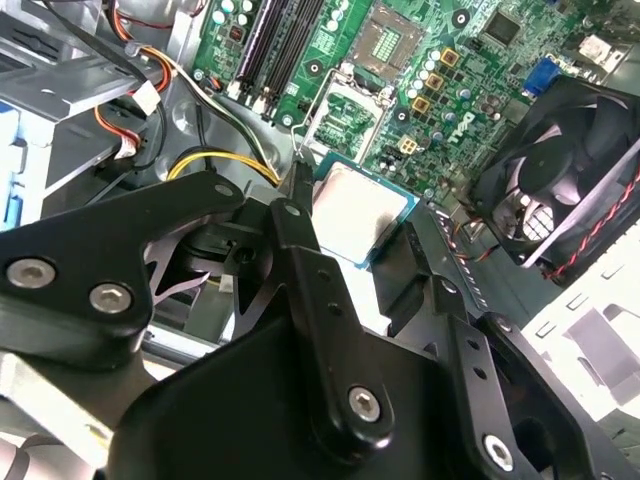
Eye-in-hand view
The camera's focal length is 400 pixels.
[INFO] point (162, 287) depth (from camera) (centimetres): 10.0
[INFO] point (119, 69) distance to camera (centimetres): 23.0
[INFO] estimated depth of point (56, 197) (centimetres): 21.6
